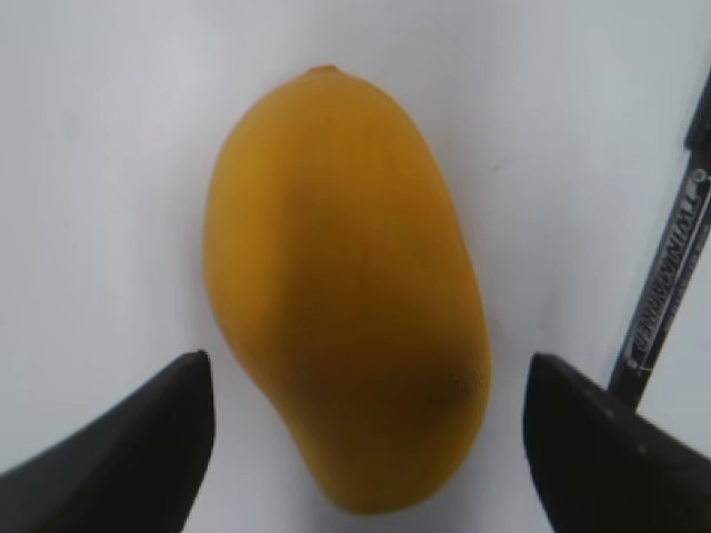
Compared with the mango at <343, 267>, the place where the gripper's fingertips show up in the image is lower.
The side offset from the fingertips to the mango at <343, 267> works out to 0.5 centimeters to the left.
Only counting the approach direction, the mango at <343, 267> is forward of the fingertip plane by 0.8 centimeters.
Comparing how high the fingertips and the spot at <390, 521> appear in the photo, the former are higher.
